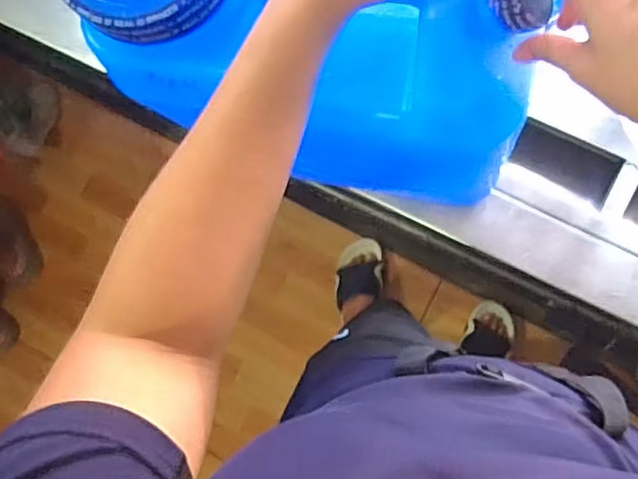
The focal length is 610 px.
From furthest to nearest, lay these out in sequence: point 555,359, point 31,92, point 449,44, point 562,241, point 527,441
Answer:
1. point 31,92
2. point 555,359
3. point 562,241
4. point 449,44
5. point 527,441

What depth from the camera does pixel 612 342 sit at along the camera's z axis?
4.200 ft

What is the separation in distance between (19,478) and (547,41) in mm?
335

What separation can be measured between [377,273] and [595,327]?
49.2cm

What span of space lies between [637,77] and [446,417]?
0.21m

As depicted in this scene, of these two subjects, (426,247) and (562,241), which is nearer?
(562,241)

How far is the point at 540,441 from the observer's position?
13.00 inches

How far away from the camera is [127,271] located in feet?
1.09

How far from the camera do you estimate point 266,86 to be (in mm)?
327

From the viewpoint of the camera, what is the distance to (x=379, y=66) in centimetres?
41.3

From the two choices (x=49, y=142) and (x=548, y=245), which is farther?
(x=49, y=142)

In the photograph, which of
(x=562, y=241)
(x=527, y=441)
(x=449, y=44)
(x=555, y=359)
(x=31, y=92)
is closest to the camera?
(x=527, y=441)

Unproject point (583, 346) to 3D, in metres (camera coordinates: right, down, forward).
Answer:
(0.586, 0.235, 1.305)

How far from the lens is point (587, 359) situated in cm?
129.9

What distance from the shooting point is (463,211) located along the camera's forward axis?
752 mm

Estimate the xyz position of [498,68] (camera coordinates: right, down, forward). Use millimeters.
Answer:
(116, -109, 381)

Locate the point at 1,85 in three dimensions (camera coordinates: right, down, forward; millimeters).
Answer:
(-708, -348, 1472)

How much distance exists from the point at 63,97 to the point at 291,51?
1.40m

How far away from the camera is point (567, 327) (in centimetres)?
130.9

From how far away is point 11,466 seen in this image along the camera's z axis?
0.26 meters

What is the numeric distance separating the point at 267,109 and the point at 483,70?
0.14 m

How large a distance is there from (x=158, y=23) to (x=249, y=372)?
112.6 cm

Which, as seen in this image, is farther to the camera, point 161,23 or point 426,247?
point 426,247
